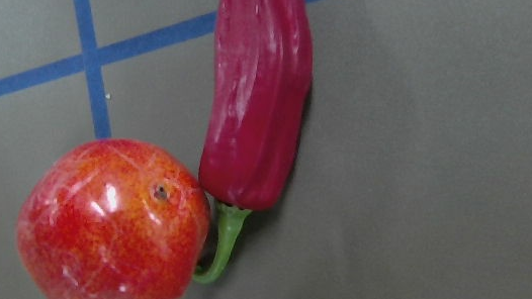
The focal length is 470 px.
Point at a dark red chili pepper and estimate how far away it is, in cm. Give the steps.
Position in the image: (263, 36)
Edge pixels: (214, 92), (303, 102)
Size in pixels = sqrt((303 - 214)**2 + (102 - 92)**2) = 90 px
Actual size ~ 3.7 cm
Distance from the camera = focal length * actual size / size in pixels = 470 * 3.7 / 90 = 19.3 cm
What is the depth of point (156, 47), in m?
0.24
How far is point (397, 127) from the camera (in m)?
0.20
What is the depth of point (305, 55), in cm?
19.0
